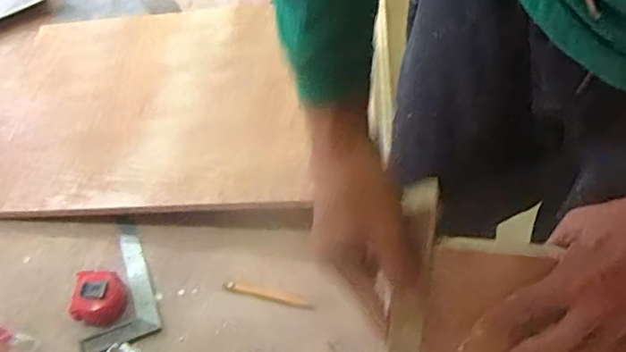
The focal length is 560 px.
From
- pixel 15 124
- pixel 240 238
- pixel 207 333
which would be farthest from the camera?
pixel 15 124

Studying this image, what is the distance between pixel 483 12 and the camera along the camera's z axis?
452 mm

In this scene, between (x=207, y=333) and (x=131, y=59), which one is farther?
(x=131, y=59)

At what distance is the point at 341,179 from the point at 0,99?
32.26 inches

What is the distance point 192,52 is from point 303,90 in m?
0.60

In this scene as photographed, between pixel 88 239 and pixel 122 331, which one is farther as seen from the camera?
pixel 88 239

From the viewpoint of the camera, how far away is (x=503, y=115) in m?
0.48

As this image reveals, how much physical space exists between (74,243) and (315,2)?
595 millimetres

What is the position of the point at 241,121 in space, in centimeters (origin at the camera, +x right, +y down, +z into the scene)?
(-10.8, -8.4, 85.3)

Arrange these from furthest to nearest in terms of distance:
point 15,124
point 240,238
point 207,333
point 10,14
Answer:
point 10,14 → point 15,124 → point 240,238 → point 207,333

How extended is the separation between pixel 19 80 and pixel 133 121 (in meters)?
0.27

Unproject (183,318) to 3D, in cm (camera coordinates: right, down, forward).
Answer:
(-16.9, 18.6, 73.3)

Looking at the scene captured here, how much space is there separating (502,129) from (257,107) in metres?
0.45

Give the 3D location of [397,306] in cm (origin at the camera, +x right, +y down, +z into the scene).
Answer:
(6.9, 10.8, 46.2)

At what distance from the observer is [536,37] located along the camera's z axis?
414 mm

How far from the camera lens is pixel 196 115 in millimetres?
873

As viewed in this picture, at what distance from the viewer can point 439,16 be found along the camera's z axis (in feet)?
1.59

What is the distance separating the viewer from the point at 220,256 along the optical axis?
0.78 metres

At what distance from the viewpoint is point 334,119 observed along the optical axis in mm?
399

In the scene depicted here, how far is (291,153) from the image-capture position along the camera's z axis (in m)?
0.80

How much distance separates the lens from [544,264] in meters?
0.42

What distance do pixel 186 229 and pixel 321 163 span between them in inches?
18.44

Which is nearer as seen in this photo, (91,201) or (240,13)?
(91,201)
